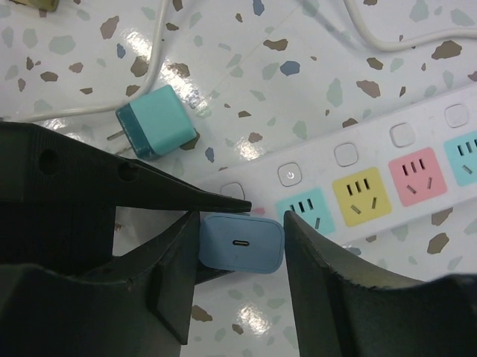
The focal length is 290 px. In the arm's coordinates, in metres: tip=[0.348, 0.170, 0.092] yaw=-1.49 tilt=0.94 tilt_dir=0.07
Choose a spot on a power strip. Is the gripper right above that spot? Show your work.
Power strip: pixel (398, 167)
Where the gripper would land: (241, 218)
Offset right in the image ≈ 0.109 m
Offset up in the image ≈ 0.032 m
Image right, in the arm's axes = (cos(yaw), sin(yaw)) = (cos(-1.49), sin(-1.49)) = (0.081, -0.997)
Image up, in the arm's axes = (-sin(yaw), cos(yaw)) = (0.997, 0.081)
Move = offset right · image right + offset up · image up = 0.109 · (0.081, -0.997) + 0.032 · (0.997, 0.081) = (0.041, -0.106) m
Goal = tip + move = (0.348, 0.170) + (0.041, -0.106) = (0.389, 0.064) m
Distance to move = √(0.041² + (-0.106)²) = 0.114 m
Lined up (within 0.02 m)? 0.114 ≥ 0.02, so no
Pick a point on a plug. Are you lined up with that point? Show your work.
Plug: pixel (156, 124)
Where the gripper would land: (241, 218)
Offset right in the image ≈ -0.059 m
Offset up in the image ≈ 0.063 m
Image right, in the arm's axes = (cos(yaw), sin(yaw)) = (cos(-1.49), sin(-1.49)) = (0.081, -0.997)
Image up, in the arm's axes = (-sin(yaw), cos(yaw)) = (0.997, 0.081)
Move = offset right · image right + offset up · image up = -0.059 · (0.081, -0.997) + 0.063 · (0.997, 0.081) = (0.058, 0.064) m
Goal = tip + move = (0.348, 0.170) + (0.058, 0.064) = (0.406, 0.234) m
Distance to move = √(0.058² + 0.064²) = 0.086 m
Lined up (within 0.02 m)? 0.086 ≥ 0.02, so no
